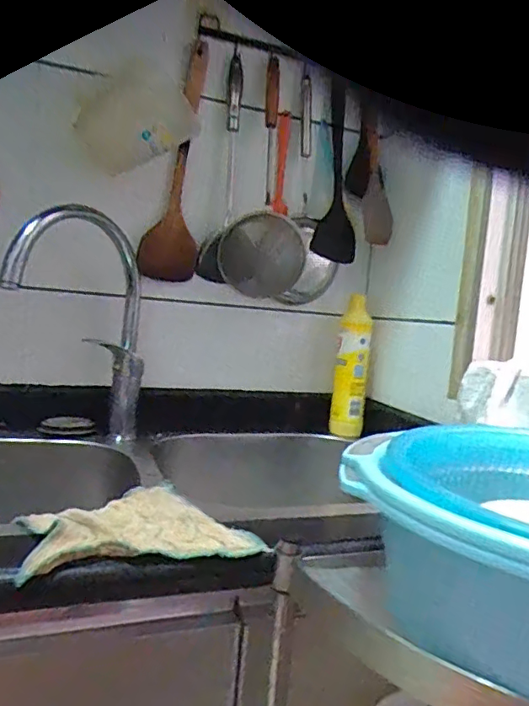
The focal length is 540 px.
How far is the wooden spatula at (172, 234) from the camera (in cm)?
85.8
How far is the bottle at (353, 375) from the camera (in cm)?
94.7
